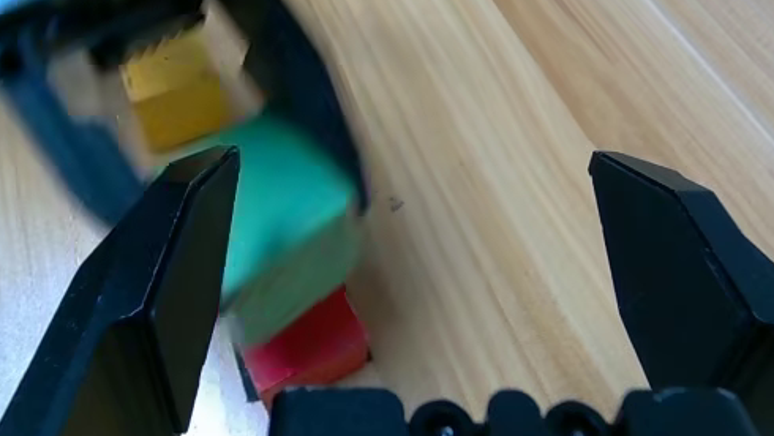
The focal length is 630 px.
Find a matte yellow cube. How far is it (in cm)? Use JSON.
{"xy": [176, 93], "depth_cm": 27.7}
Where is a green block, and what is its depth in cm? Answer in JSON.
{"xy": [296, 226], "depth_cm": 16.2}
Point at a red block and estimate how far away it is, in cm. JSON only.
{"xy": [324, 346], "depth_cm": 21.2}
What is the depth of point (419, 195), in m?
0.28
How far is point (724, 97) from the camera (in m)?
0.31
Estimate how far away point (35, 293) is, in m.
0.26
